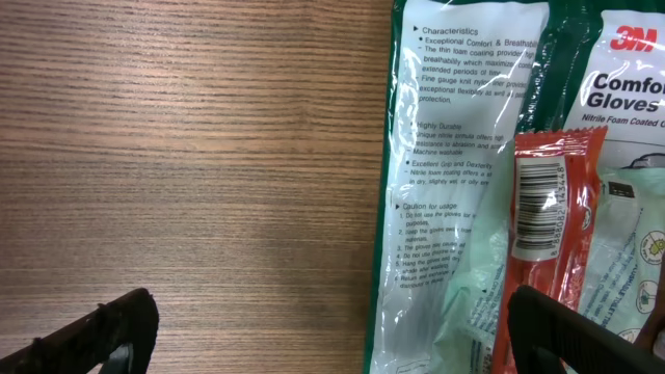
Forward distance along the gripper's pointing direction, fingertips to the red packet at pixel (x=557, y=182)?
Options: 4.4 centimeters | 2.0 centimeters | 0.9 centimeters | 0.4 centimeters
2.0 centimeters
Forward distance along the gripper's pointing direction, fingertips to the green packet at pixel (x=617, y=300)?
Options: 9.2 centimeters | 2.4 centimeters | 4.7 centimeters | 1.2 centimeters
2.4 centimeters
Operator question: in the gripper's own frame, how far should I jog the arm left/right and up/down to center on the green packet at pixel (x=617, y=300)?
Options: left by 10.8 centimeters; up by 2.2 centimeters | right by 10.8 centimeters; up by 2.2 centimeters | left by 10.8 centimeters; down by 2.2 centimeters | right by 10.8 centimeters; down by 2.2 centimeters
right by 10.8 centimeters; down by 2.2 centimeters
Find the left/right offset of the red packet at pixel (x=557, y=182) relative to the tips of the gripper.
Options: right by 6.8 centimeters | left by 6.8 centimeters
right by 6.8 centimeters
